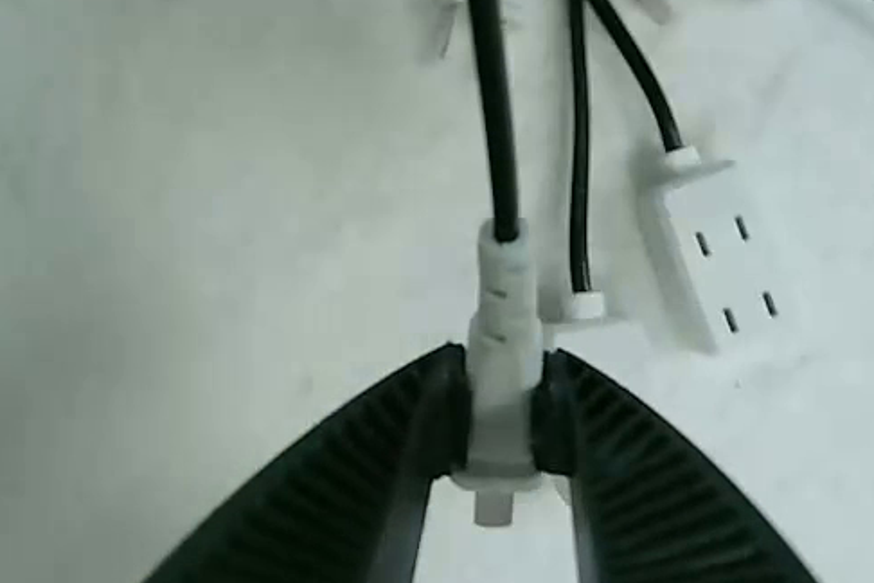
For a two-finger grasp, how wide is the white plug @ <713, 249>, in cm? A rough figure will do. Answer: Approx. 3 cm
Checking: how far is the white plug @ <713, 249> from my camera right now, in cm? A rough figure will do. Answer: Approx. 22 cm
